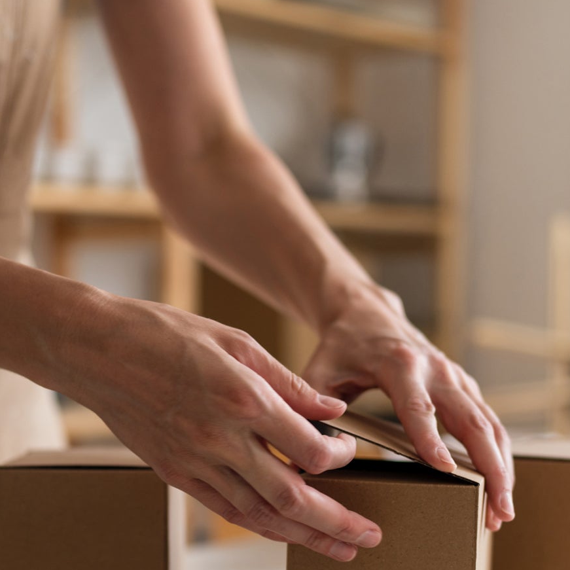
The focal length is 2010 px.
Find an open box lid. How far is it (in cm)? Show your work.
Pixel: (400, 443)
Edge pixels: (317, 423), (484, 478)
Span in the image = √((484 - 317)² + (478 - 423)²) = 176 px
Actual span ≈ 8.8 cm
Depth = focal length × actual span / span in the image = 2010 × 8.8 / 176 = 100.5 cm
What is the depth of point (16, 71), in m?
1.318
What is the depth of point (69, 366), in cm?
97.5
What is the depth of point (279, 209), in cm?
133.2
